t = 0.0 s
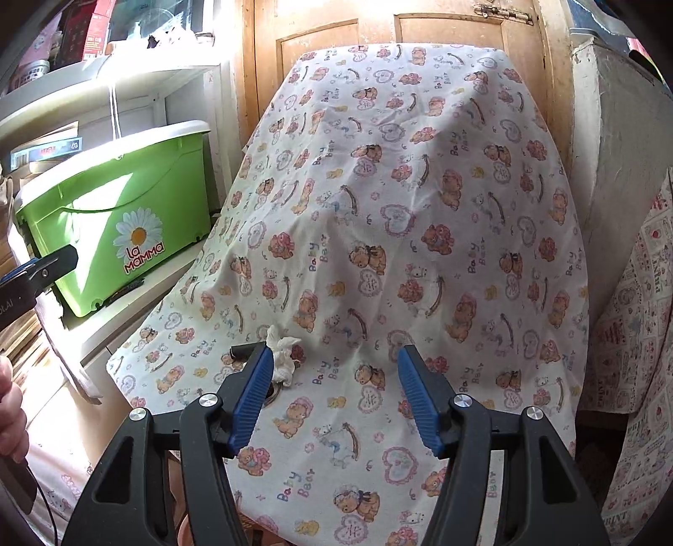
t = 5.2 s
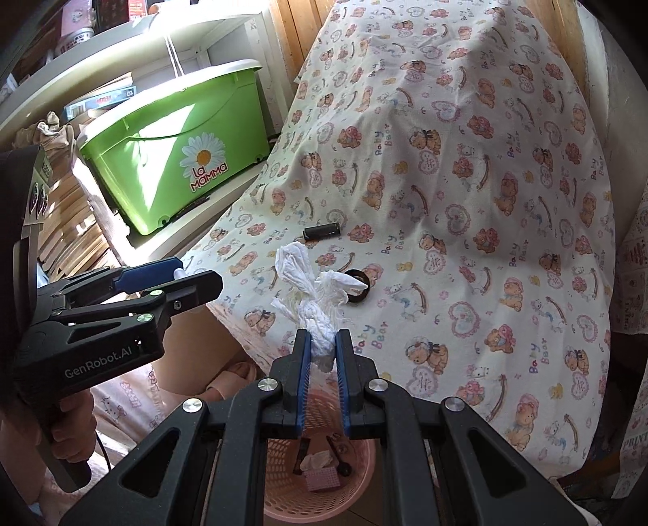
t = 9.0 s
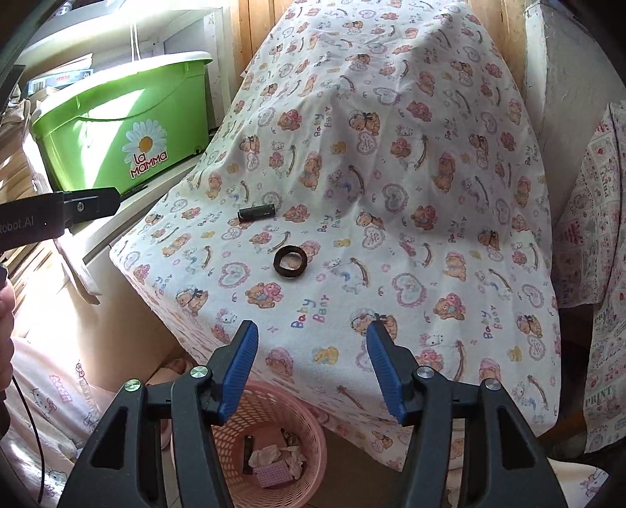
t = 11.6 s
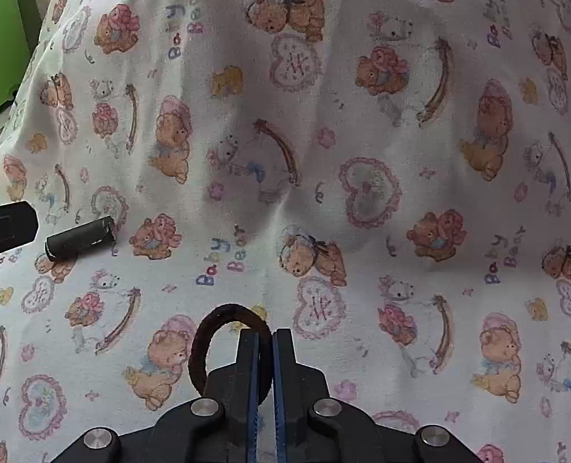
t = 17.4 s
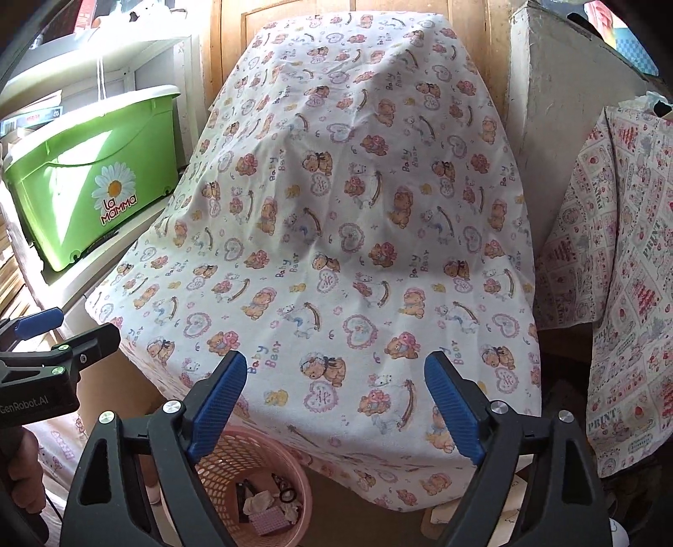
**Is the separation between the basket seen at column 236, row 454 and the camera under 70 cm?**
yes

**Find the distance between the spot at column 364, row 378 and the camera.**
20.1 cm

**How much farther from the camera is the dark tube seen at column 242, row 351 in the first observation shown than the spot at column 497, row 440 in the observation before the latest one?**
17.9 cm

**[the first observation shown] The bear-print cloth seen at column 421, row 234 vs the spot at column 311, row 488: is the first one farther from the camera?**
yes

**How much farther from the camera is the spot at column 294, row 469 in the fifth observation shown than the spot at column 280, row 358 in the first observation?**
4.5 cm

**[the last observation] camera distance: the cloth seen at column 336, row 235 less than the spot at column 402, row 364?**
no

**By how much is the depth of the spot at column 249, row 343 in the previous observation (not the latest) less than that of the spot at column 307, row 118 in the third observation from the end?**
15.8 cm

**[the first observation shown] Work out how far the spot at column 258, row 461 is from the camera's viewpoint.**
18.6 cm

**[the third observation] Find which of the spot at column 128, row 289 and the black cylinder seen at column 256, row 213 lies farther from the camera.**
the spot at column 128, row 289

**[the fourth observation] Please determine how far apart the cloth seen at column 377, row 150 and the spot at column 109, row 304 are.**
16.2 cm

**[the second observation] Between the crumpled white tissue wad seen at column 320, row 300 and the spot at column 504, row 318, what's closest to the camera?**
the crumpled white tissue wad seen at column 320, row 300

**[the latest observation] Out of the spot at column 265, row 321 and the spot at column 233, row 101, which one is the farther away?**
the spot at column 233, row 101

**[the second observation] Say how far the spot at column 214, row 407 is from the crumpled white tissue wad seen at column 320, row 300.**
8.4 cm

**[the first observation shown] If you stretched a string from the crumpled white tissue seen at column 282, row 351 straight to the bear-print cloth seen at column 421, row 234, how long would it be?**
19.0 cm

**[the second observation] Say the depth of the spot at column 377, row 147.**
27.1 cm

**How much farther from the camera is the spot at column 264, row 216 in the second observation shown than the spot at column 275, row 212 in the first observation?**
10.0 cm

